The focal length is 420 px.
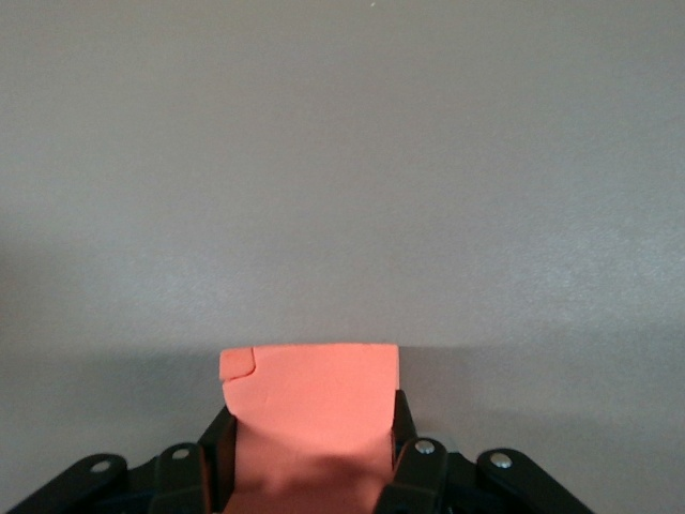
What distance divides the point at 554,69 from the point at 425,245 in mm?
108

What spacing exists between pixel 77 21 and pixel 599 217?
31.4cm

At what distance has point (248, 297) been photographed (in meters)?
0.206

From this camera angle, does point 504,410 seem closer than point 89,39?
Yes

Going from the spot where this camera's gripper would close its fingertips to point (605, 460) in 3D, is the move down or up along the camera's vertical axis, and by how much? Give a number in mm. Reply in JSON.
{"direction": "down", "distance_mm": 25}

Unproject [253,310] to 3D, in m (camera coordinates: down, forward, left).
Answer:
(0.025, 0.205, 0.045)

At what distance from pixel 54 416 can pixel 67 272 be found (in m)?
0.075

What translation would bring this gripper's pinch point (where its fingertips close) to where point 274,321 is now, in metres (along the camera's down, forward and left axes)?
(-0.029, 0.038, 0.024)

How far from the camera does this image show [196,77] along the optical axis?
0.231m

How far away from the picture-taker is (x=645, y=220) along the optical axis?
0.184m

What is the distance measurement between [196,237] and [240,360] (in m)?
0.102

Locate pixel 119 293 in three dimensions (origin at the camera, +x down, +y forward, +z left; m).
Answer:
(0.019, 0.218, 0.119)

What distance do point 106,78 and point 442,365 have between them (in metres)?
0.246

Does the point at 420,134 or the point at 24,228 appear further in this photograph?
the point at 24,228

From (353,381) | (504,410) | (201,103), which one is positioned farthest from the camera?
(201,103)

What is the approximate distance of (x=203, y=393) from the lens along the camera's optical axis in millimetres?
202

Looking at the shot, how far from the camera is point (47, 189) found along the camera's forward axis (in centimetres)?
23.5

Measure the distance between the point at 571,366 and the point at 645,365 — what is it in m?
0.030

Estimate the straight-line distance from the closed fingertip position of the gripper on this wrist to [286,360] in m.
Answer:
0.040

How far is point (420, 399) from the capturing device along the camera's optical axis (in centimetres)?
18.6

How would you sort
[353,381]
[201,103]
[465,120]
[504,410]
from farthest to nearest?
[201,103] > [465,120] > [504,410] > [353,381]

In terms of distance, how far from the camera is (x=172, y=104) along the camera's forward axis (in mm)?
231

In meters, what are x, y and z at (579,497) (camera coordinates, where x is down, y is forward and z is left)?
(0.099, 0.170, -0.097)

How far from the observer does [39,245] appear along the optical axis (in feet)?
0.755

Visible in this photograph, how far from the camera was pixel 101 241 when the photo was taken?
8.83 inches

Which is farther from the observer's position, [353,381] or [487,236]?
[487,236]

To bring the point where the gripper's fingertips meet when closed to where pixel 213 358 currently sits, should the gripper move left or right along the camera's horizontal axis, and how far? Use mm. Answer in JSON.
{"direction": "left", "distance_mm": 54}
